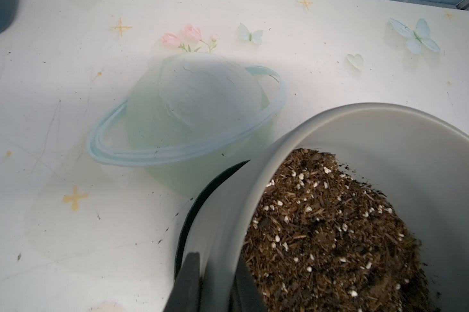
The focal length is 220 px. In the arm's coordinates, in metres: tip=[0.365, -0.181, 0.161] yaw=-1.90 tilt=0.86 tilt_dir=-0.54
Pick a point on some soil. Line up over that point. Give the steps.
Soil: at (331, 249)
Where the gripper would land: (180, 236)
Gap right in the image ~ 0.100 m
Gap up in the image ~ -0.006 m
Image right, in the arm's axes = (cos(yaw), sin(yaw)) = (cos(-1.90), sin(-1.90)) = (-0.323, -0.946)
Image up, in the arm's axes = (-sin(yaw), cos(yaw)) = (0.946, -0.323)
Move = gap right * image right + gap up * image up = 0.100 * (-0.323, -0.946) + (-0.006) * (0.946, -0.323) = (-0.038, -0.093) m
Goal = tip + move = (0.365, -0.181) + (-0.038, -0.093) = (0.327, -0.274) m
Length of the move = sqrt((-0.038)**2 + (-0.093)**2) = 0.100 m
Lined up already (within 0.02 m)? 0.100 >= 0.02, so no
